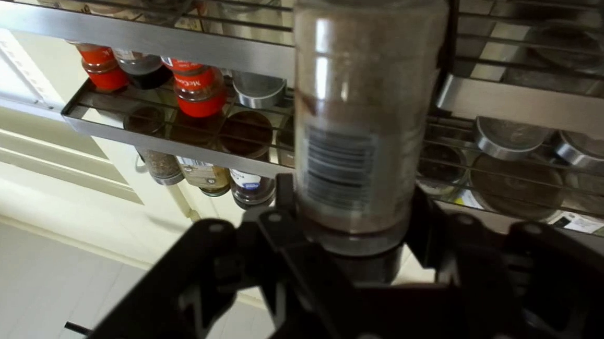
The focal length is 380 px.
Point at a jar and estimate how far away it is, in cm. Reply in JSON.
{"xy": [364, 104], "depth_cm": 11.0}
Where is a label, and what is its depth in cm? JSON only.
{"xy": [337, 169], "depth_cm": 12.2}
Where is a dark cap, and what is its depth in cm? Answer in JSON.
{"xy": [374, 269], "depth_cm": 13.4}
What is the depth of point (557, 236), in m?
0.113
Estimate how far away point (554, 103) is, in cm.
18.4
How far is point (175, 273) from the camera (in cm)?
9.6
